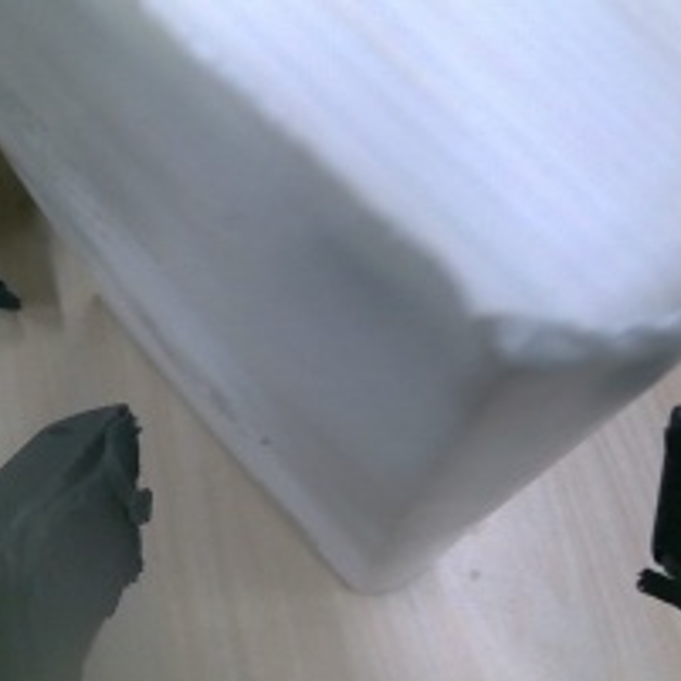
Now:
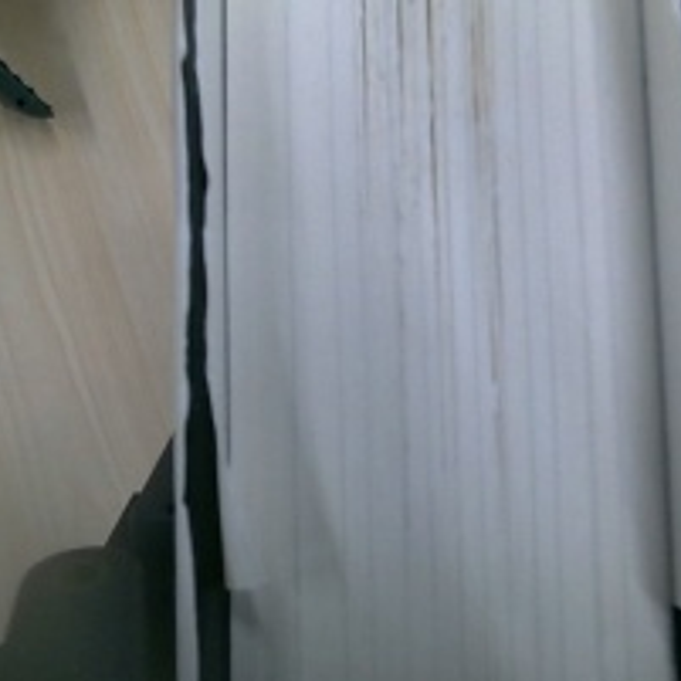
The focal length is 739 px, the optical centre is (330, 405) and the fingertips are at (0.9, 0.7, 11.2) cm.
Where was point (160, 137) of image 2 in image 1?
[128, 335]
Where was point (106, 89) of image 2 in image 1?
[79, 286]
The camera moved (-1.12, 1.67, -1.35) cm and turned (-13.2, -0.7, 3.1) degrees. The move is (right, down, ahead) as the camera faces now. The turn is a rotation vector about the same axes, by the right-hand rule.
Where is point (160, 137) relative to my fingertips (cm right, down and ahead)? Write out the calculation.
Match in image 1: (128, 335)
Lens distortion: small
With the camera's turn undone = (128, 335) rotated by (13.2, 0.7, -3.1) degrees = (120, 168)
Shift in x = 120 − 160 = -40 px
Pixels from centre = 120 − 330 = -210 px
Depth = (focal length × move right − pixels from centre × move ahead) ÷ shift = (739 × (-1.12) − (-210) × (-1.35)) ÷ (-40) = (-827.68 − 283.5) ÷ (-40) = -1111.18 ÷ (-40) = 27.8 cm
Right of the camera = (x − centre x) × depth ÷ focal length = (160 − 330) × 27.8 ÷ 739 = -6.4 cm
Down from the camera = (y − centre y) × depth ÷ focal length = (137 − 405) × 27.8 ÷ 739 = -10.1 cm
Offset = (right, down, depth) − fingertips = (-6.4, -10.1, 27.8) − (0.9, 0.7, 11.2) = (-7.3, -10.8, 16.6) cm
Would the fingertips close on that exact spot? no
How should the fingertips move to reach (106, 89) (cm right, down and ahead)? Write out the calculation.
Match in image 1: (79, 286)
Lens distortion: small
With the camera's turn undone = (79, 286) rotated by (13.2, 0.7, -3.1) degrees = (62, 117)
Shift in x = 62 − 106 = -44 px
Pixels from centre = 62 − 330 = -268 px
Depth = (focal length × move right − pixels from centre × move ahead) ÷ shift = (739 × (-1.12) − (-268) × (-1.35)) ÷ (-44) = (-827.68 − 361.8) ÷ (-44) = -1189.48 ÷ (-44) = 27.0 cm
Right of the camera = (x − centre x) × depth ÷ focal length = (106 − 330) × 27.0 ÷ 739 = -8.2 cm
Down from the camera = (y − centre y) × depth ÷ focal length = (89 − 405) × 27.0 ÷ 739 = -11.5 cm
Offset = (right, down, depth) − fingertips = (-8.2, -11.5, 27.0) − (0.9, 0.7, 11.2) = (-9.1, -12.2, 15.8) cm
Would the fingertips close on that exact spot? no
